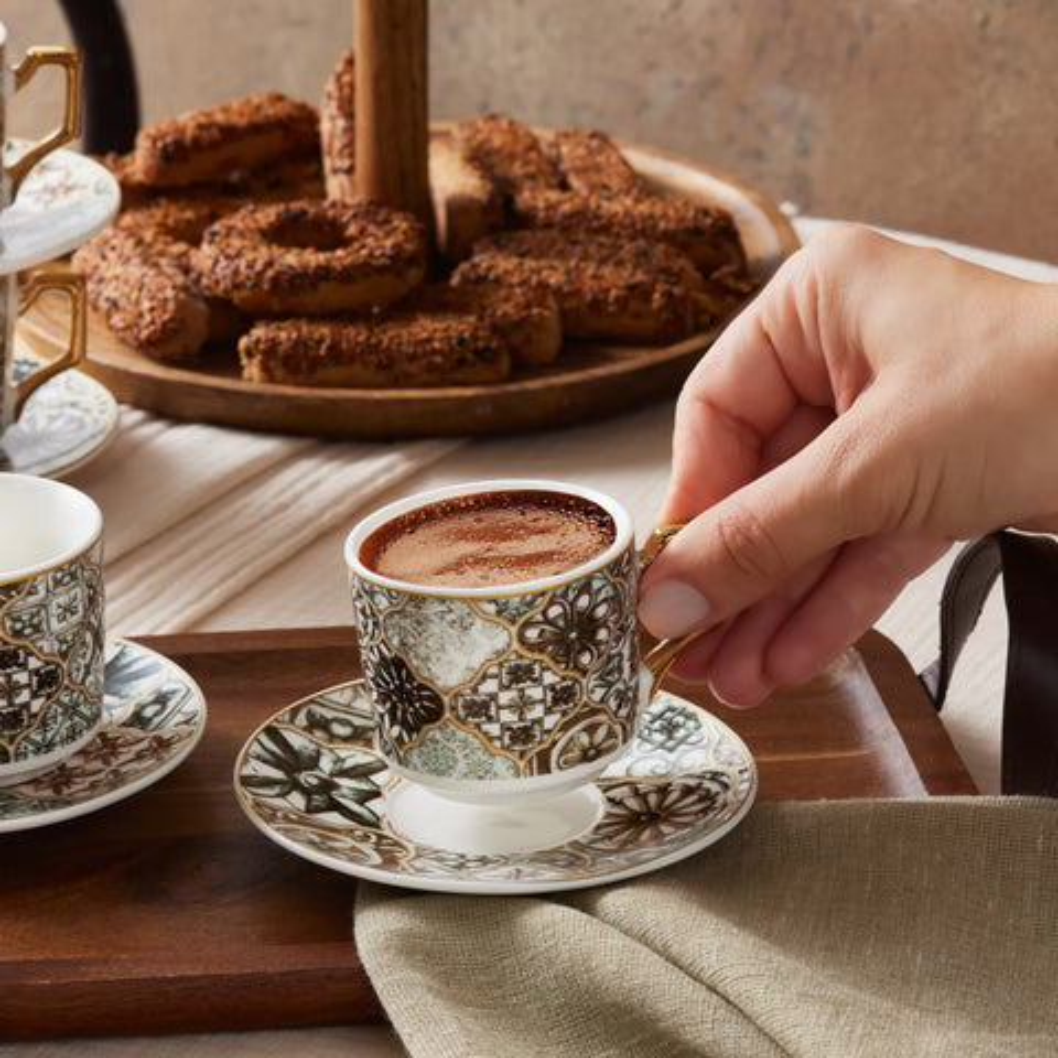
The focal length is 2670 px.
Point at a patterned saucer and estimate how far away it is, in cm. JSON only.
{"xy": [360, 836], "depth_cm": 60.8}
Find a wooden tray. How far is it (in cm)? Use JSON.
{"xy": [444, 404], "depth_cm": 85.3}
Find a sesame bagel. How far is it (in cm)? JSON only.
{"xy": [314, 256], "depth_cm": 88.0}
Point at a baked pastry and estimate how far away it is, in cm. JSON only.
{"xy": [375, 351], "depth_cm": 86.1}
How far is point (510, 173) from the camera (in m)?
1.000
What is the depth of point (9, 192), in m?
0.791
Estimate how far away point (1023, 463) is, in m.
0.635
